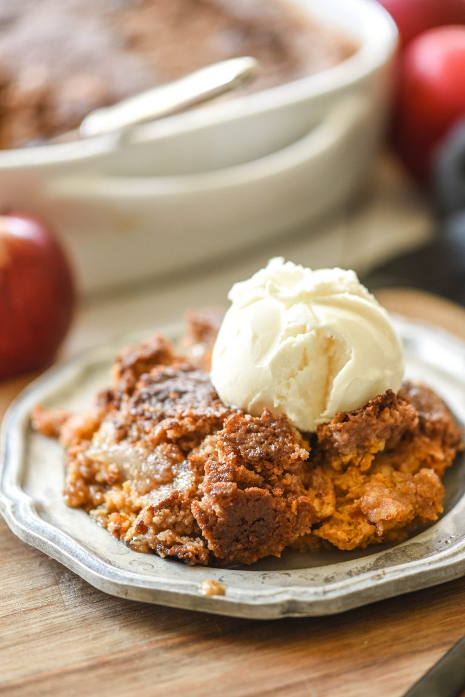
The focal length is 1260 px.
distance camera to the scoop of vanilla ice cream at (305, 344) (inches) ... 16.8
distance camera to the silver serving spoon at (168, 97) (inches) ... 23.6
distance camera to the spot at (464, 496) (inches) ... 17.2
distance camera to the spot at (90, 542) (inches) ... 16.5
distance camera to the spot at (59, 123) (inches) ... 23.8
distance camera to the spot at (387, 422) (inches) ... 16.7
